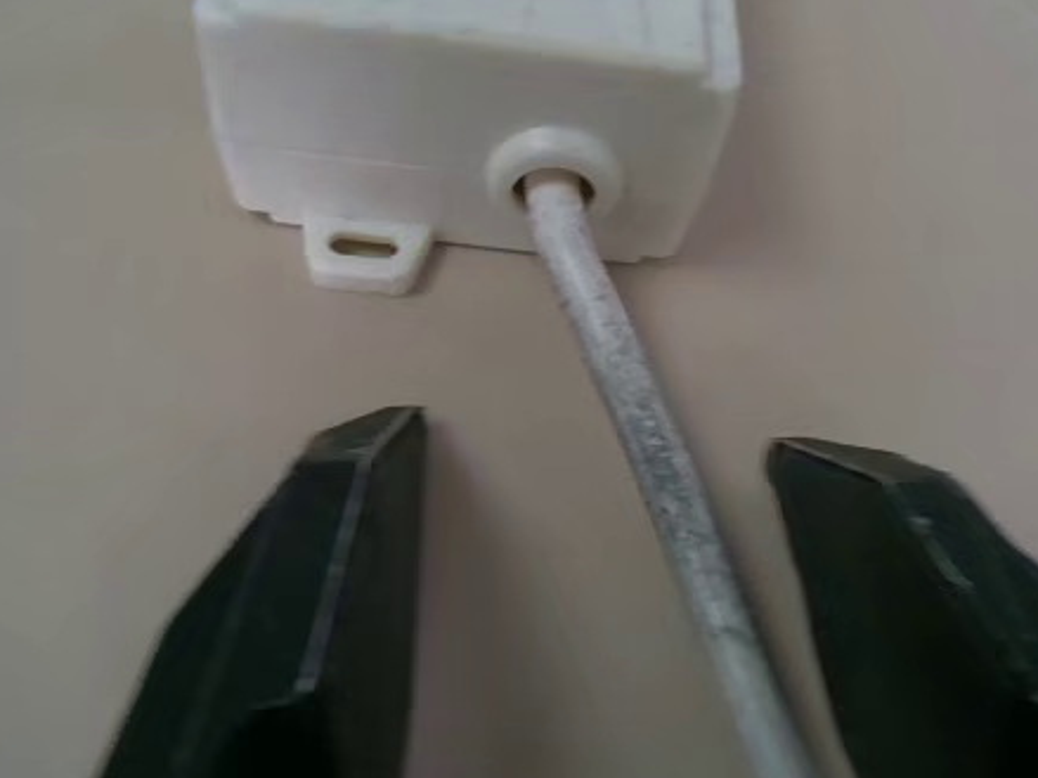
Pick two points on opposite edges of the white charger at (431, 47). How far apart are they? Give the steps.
Real size ≈ 6.0 cm
Opposite edges: (202, 47), (736, 47)
Apparent size = 736 − 202 = 534 px
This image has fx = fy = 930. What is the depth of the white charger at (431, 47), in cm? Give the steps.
Depth = focal length × real size ÷ apparent size = 930 × 6.0 ÷ 534 = 10.4 cm
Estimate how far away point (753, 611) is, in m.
0.094
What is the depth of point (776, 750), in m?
0.084
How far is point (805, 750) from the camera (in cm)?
8.5
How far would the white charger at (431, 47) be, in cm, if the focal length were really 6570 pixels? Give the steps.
Depth = focal length × real size ÷ apparent size = 6570 × 6.0 ÷ 534 = 73.8 cm
